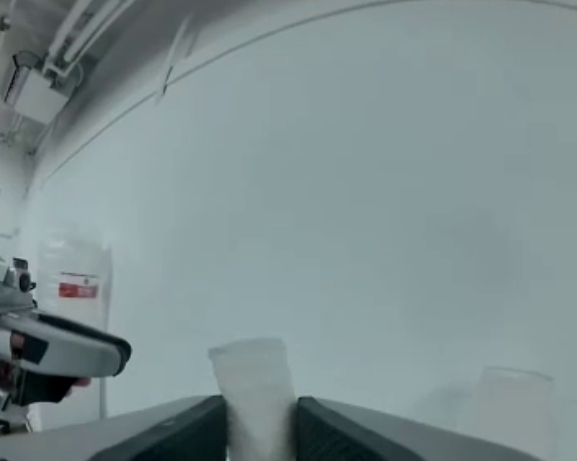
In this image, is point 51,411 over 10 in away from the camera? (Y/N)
Y
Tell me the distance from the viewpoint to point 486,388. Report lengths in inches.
13.5 in
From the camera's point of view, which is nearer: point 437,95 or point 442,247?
point 442,247
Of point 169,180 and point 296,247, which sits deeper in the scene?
point 169,180
